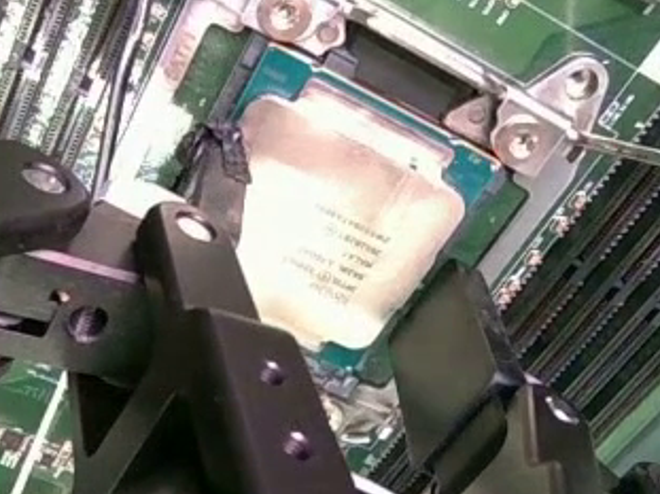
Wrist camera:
is the camera less than 100 mm away from the cpu seen at (344, 206)
No
What's the distance from my viewpoint to the surface at (366, 62)? Use a full sentence.
The estimated depth of the surface at (366, 62) from the camera is 147 mm.
Compute the depth of the surface at (196, 149) in camera coordinates. Use a full sentence.
The distance between the lens and the surface at (196, 149) is 149 mm.
Nearer to camera: the surface at (22, 475), or the surface at (448, 39)? Use a full sentence.
In the depth comparison of the surface at (22, 475) and the surface at (448, 39), the closer one is the surface at (448, 39).
